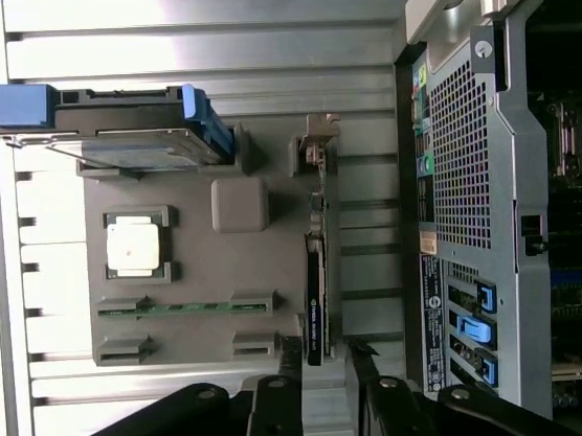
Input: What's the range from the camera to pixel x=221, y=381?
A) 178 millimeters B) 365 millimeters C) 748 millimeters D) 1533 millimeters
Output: B
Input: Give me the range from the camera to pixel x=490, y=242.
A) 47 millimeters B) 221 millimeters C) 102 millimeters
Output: B
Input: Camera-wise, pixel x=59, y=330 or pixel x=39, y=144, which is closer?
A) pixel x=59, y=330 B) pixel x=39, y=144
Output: B
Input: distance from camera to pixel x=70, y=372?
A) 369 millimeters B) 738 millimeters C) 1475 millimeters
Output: A
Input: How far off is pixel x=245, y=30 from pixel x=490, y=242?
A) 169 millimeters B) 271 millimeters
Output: B
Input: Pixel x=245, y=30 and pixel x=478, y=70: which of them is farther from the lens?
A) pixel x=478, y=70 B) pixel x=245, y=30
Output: B
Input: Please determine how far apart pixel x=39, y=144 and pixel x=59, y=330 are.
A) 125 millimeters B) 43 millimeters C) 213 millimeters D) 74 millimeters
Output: C
